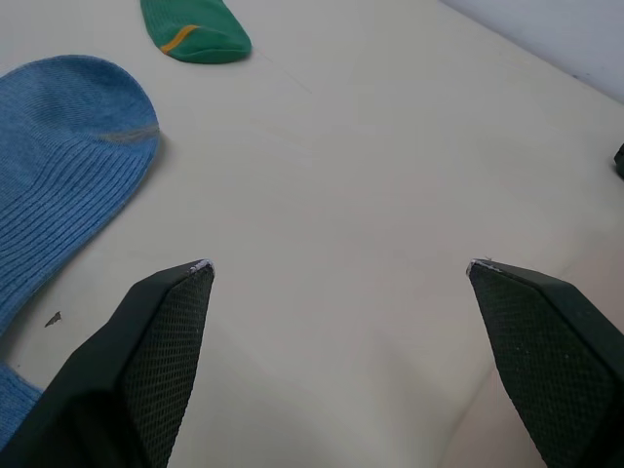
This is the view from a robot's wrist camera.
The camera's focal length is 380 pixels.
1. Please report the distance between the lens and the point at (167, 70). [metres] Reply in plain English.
Roughly 0.292 m.
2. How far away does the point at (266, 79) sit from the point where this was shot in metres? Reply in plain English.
0.321 m from the camera.
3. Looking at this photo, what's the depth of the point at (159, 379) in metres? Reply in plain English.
Somewhere near 0.066 m.
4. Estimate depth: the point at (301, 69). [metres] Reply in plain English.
Estimated at 0.345 m.
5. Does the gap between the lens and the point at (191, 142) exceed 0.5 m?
nope
